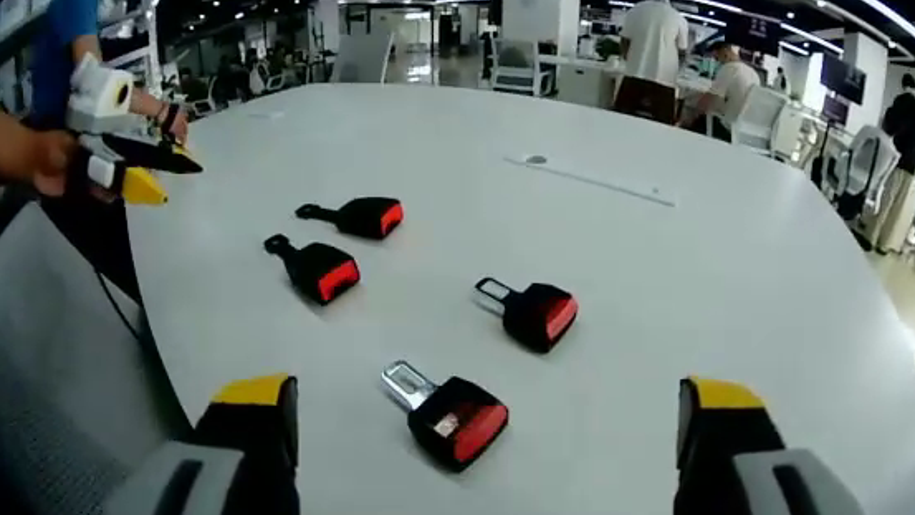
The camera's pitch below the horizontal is 37 degrees.
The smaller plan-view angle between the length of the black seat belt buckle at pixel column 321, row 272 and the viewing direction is 57 degrees.
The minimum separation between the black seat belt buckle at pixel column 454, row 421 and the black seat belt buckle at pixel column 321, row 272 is 9.8 centimeters.
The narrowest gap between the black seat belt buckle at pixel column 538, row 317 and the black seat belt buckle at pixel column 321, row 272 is 10.9 centimeters.
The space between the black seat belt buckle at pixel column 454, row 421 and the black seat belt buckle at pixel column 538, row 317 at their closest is 6.7 centimeters.
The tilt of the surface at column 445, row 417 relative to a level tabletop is 8 degrees.
